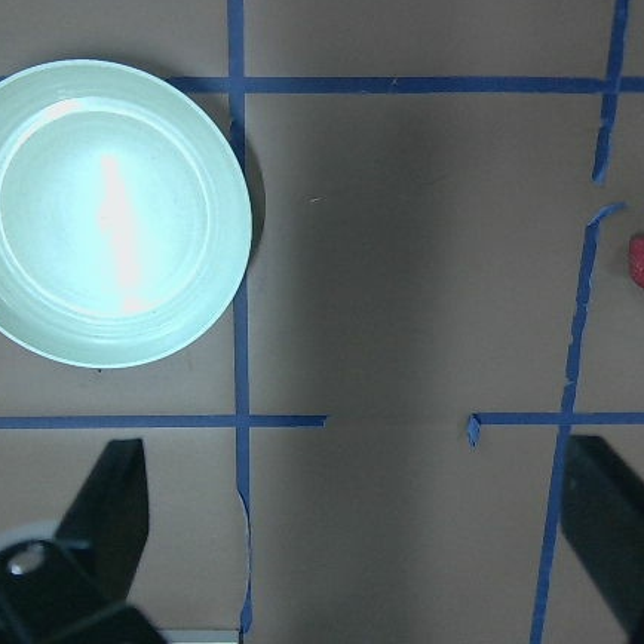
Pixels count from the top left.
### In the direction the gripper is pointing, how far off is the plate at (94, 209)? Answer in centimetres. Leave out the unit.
30.4

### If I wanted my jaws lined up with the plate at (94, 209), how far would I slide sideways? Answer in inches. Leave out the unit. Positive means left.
+6.1

